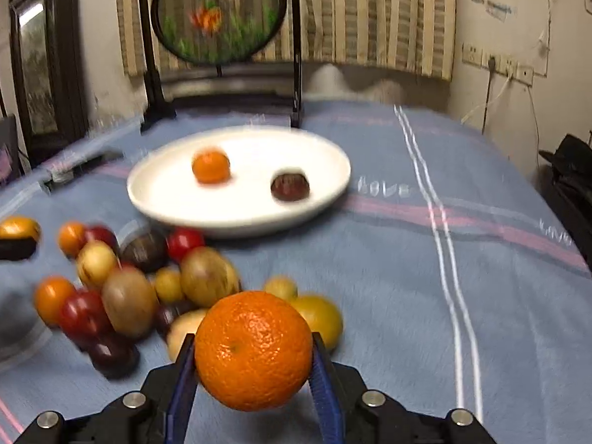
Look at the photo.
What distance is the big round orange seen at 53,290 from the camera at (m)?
Somewhere near 0.199 m.
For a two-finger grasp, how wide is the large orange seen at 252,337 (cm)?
Just about 4.0 cm.
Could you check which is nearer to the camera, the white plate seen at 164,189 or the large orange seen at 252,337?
The large orange.
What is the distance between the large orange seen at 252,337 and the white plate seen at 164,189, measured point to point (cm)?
Looks like 30.6 cm.
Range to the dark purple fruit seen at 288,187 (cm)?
I'd say 30.4 cm.
